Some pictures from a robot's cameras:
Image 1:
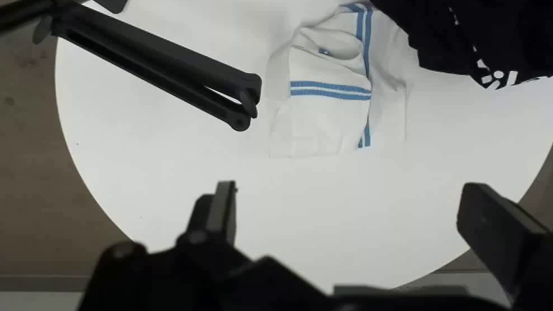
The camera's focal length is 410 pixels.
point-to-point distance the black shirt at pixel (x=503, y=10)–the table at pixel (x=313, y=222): 51.5 cm
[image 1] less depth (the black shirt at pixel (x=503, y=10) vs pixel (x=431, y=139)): the black shirt at pixel (x=503, y=10)
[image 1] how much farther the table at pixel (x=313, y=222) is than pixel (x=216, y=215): 74.2 cm
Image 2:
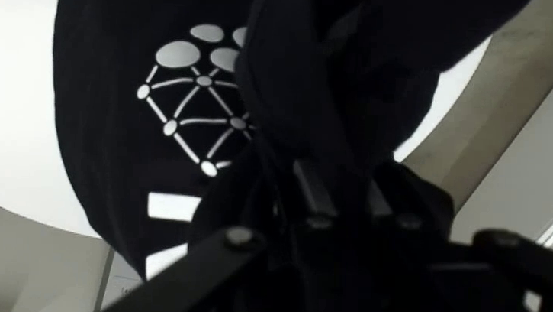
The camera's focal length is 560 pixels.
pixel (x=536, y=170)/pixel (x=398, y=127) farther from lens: pixel (x=536, y=170)
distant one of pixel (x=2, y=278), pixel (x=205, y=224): pixel (x=2, y=278)
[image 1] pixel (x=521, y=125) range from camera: 73.6 cm
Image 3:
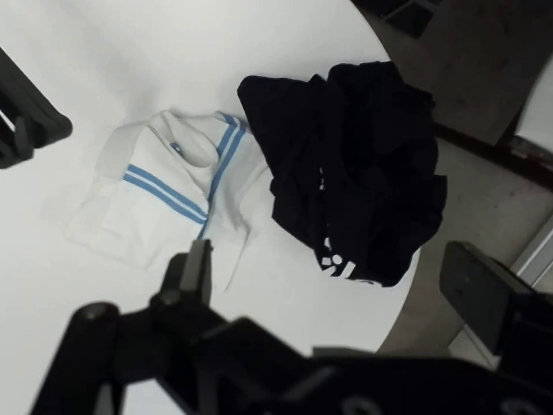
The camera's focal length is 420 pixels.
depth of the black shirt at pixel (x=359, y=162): 52.8 cm
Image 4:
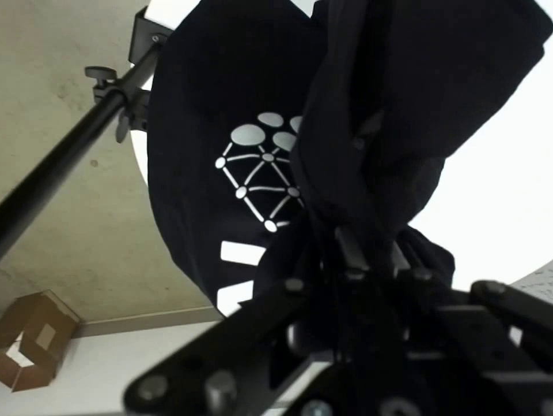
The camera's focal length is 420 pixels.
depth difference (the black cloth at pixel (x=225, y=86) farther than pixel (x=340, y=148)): 7.0 cm
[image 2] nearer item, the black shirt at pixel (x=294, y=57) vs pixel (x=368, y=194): pixel (x=368, y=194)
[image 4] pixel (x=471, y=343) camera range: 9.2 cm
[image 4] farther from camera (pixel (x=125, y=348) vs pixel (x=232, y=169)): pixel (x=125, y=348)
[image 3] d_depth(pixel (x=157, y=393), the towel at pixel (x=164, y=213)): 13.2 cm
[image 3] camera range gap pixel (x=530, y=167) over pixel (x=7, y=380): 23.7 cm
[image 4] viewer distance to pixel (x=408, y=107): 17.8 cm
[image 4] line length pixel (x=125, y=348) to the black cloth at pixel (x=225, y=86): 239.4 cm
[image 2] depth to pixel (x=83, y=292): 187.8 cm
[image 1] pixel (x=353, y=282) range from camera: 95.4 cm
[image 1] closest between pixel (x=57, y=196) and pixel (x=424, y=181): pixel (x=424, y=181)
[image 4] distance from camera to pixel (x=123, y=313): 238.2 cm
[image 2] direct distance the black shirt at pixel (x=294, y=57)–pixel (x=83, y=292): 189.8 cm
